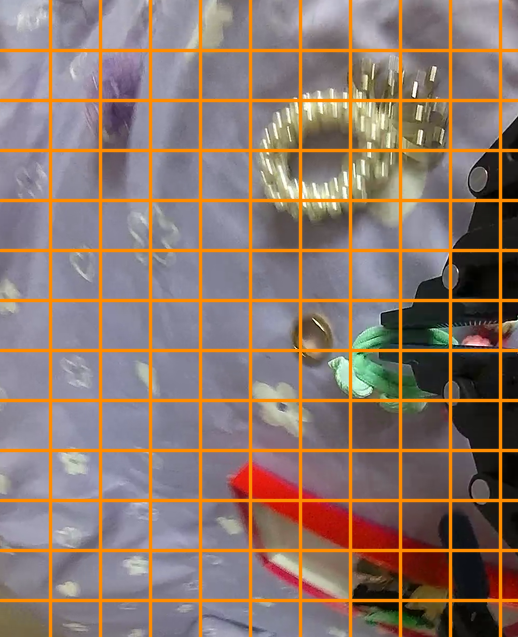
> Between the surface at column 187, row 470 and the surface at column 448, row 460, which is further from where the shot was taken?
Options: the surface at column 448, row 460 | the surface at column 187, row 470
the surface at column 187, row 470
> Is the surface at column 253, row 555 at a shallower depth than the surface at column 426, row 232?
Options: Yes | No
No
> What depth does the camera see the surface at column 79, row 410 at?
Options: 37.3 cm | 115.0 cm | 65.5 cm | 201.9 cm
37.3 cm
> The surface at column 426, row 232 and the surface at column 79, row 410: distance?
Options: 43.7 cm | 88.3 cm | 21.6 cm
43.7 cm
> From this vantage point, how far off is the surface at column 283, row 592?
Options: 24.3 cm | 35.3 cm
35.3 cm
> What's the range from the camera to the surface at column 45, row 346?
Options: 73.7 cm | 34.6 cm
34.6 cm
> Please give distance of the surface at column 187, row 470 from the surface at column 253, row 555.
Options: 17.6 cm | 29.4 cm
17.6 cm
